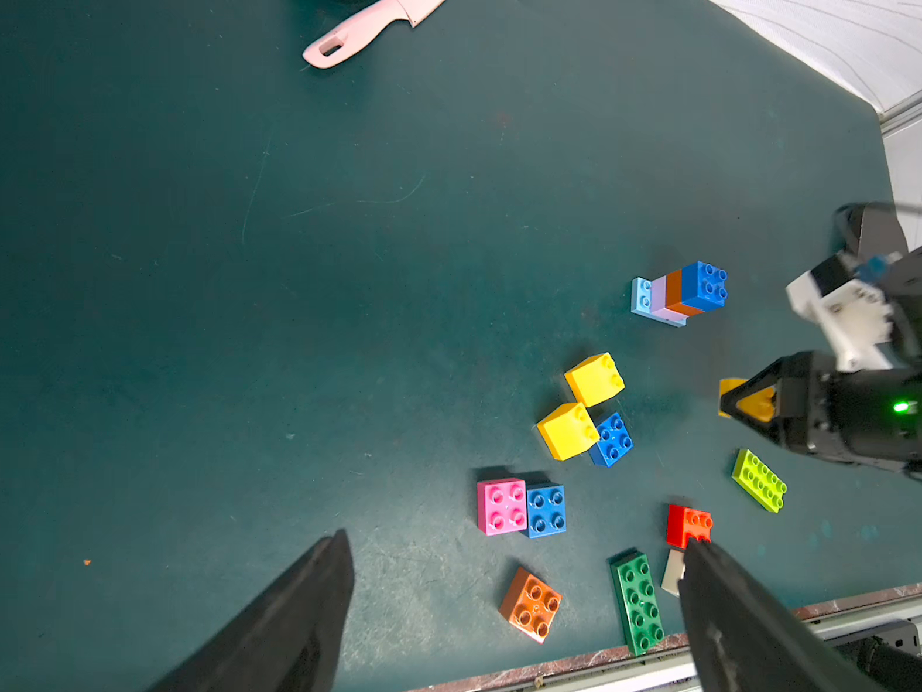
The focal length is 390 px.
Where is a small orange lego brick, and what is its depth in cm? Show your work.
Pixel: (530, 606)
Endpoints: (508, 590), (553, 619)
Size in the image = √((553 - 508)² + (619 - 590)²) = 54 px
Physical size ≈ 3.9 cm
Distance from the camera = focal length · physical size / size in the image = 390 · 3.9 / 54 = 28.2 cm
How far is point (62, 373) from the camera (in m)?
0.21
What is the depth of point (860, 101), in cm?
65.1
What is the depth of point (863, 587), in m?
0.45
